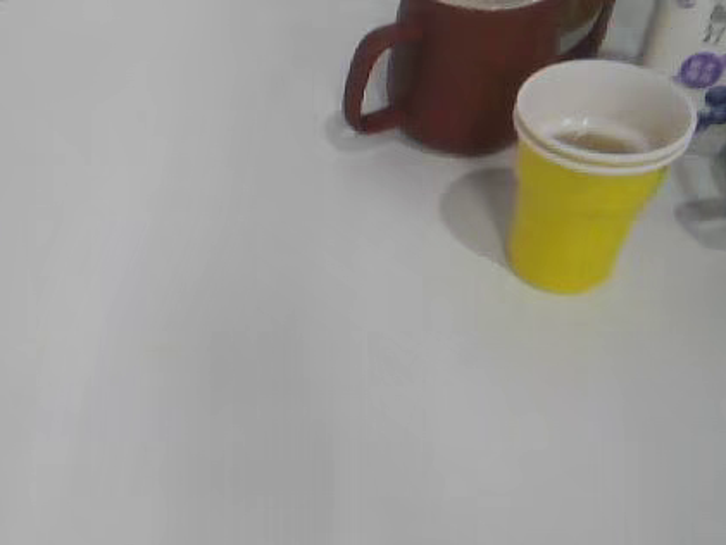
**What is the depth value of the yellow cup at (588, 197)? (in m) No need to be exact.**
Around 0.35 m.

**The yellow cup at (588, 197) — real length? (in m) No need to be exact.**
Best guess, 0.10 m.

